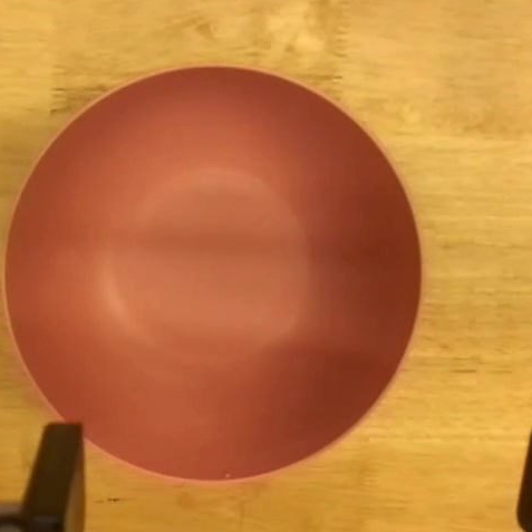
Could you tell me whether the brown bowl would fit into a gap 0.27 m wide?
Options: No | Yes
Answer: Yes
